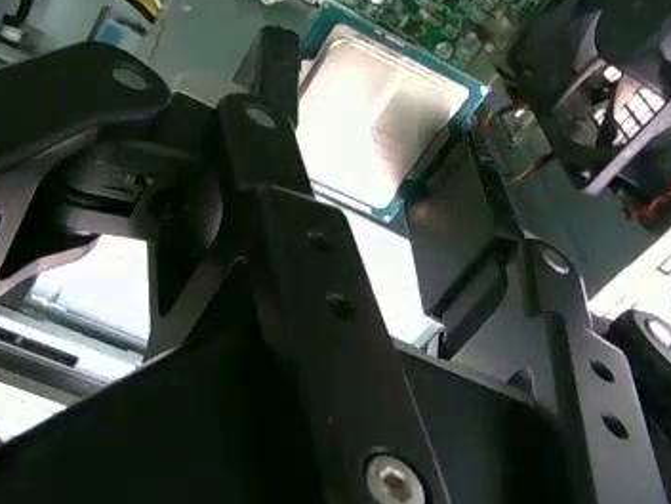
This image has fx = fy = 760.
Prompt: Please verify whether the lens is less than 10 centimeters from the surface at (111,371).
Response: Nope

Prompt: Where along the depth axis is the surface at (382,149), counting from the camera?
Response: Roughly 15.2 centimeters

Prompt: Depth reading at the surface at (84,335)?
Response: Roughly 24.0 centimeters

Prompt: What is the distance between the camera and the surface at (631,243)?
Response: Roughly 21.9 centimeters

Prompt: what depth is the surface at (98,136) at
Response: Roughly 9.7 centimeters

Prompt: Estimate the camera's range to the surface at (462,491).
Response: Roughly 7.7 centimeters

